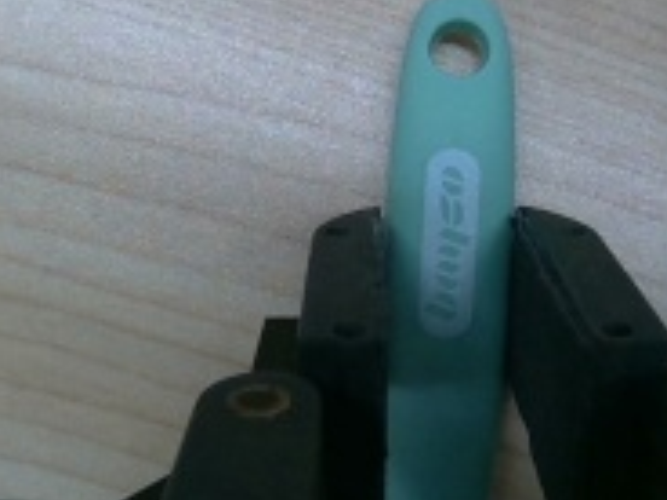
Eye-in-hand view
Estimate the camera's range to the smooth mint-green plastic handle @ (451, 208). 0.089 metres.
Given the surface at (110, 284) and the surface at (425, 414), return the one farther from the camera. The surface at (110, 284).
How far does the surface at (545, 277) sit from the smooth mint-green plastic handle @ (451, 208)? 0.014 metres.
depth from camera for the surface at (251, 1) 0.114 metres.
